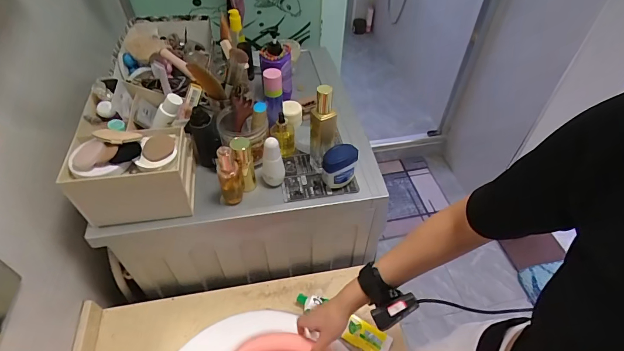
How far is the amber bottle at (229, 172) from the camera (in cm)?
64.4
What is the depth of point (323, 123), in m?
0.662
